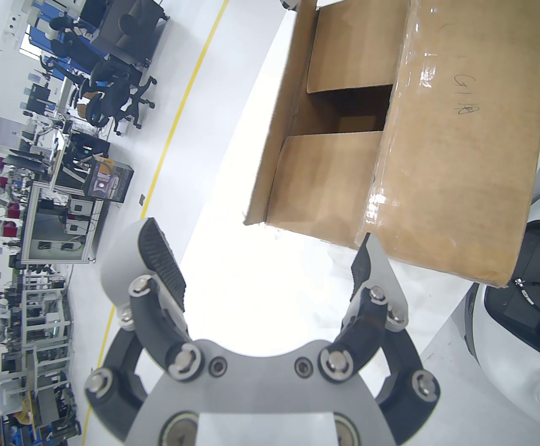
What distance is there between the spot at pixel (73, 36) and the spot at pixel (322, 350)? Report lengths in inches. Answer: around 130.6 in
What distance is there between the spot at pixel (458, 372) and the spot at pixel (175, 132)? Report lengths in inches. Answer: around 102.2 in
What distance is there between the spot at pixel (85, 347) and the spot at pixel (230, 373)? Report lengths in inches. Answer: around 170.8 in
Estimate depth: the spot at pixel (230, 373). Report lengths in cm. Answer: around 5.5 cm
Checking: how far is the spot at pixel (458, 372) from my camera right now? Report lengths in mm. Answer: around 648 mm
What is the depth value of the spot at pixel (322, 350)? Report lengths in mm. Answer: around 59 mm
